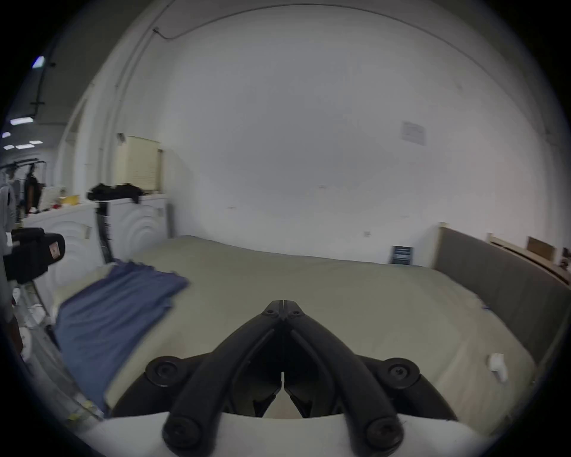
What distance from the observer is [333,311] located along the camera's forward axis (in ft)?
1.771

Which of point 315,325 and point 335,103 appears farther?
point 335,103

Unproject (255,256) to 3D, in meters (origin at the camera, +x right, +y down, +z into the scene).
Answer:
(-0.187, 0.170, 1.007)

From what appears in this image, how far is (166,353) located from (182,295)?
0.896ft

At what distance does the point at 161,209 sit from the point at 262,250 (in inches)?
35.21

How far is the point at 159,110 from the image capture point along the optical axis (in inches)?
45.76

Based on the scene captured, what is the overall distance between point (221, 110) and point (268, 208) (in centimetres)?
90.2

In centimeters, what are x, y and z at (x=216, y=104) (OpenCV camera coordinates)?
(-56.6, -101.7, 106.7)

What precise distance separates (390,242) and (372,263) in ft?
0.703

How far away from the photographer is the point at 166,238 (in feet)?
3.932

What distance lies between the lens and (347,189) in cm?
103.6

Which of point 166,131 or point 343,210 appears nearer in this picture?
point 343,210

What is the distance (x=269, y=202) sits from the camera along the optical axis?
1.146 meters

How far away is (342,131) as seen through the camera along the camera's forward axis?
96.7 centimetres

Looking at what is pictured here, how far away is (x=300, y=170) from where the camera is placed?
1069mm

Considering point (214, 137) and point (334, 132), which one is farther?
point (214, 137)

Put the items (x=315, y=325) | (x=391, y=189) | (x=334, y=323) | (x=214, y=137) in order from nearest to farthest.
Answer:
(x=315, y=325), (x=334, y=323), (x=391, y=189), (x=214, y=137)

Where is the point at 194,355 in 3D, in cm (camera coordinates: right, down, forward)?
(-22.8, 31.7, 30.6)

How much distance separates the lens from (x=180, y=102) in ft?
3.650

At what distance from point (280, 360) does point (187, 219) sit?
1.497 m

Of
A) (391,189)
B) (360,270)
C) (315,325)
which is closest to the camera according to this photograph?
(315,325)

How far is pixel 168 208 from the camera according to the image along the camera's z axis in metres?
1.337

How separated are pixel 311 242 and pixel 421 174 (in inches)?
37.29
